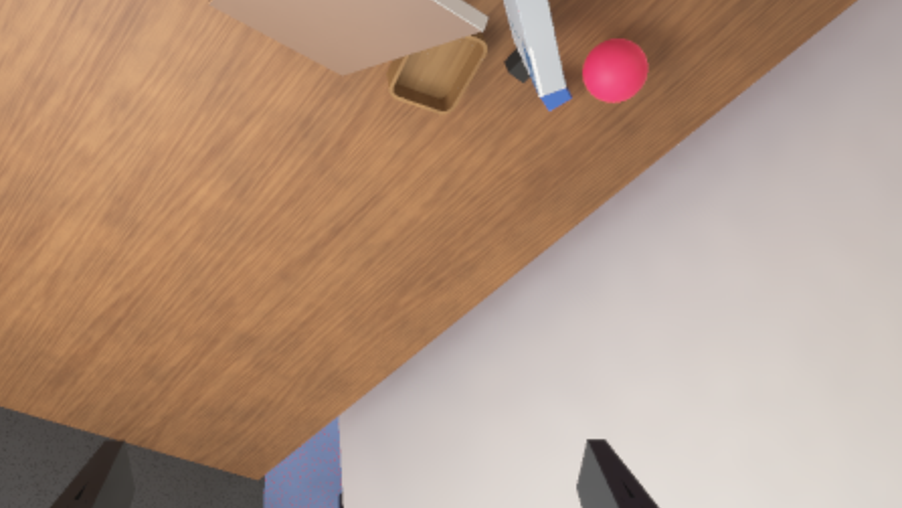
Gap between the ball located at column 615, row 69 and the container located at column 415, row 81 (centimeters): 9 centimetres
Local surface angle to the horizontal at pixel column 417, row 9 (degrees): 48°
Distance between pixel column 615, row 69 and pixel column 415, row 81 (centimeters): 18 centimetres
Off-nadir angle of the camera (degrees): 46°
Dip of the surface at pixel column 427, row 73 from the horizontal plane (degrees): 0°
